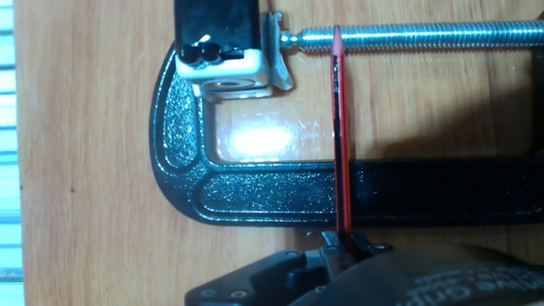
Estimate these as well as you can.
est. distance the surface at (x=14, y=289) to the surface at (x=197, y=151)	7.3 inches
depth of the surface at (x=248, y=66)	7.6 inches
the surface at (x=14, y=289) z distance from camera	11.7 inches
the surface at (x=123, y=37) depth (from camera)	11.2 inches
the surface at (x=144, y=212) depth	11.2 inches
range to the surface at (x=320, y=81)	10.7 inches
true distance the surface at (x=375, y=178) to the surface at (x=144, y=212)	6.6 inches
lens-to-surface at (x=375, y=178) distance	10.2 inches
